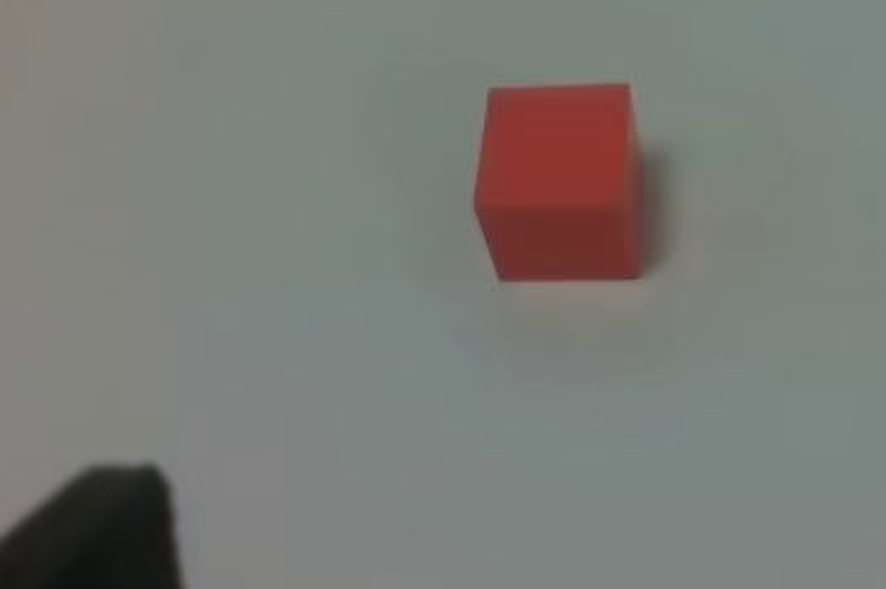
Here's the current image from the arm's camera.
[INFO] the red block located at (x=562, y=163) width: 1.7 inches.
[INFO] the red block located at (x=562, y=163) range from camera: 15.7 inches.
